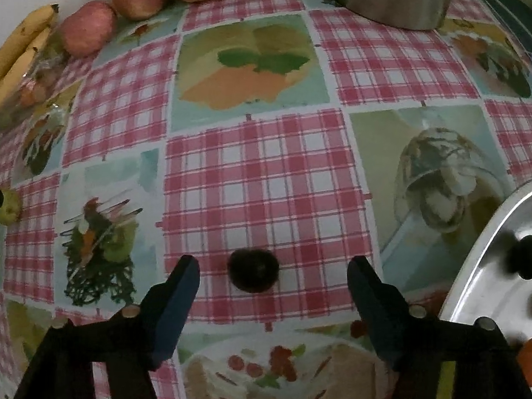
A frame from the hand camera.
| estimated width of the small dark fruit seen at 252,269 | 25 mm. |
| depth at the small dark fruit seen at 252,269 | 119 mm. |
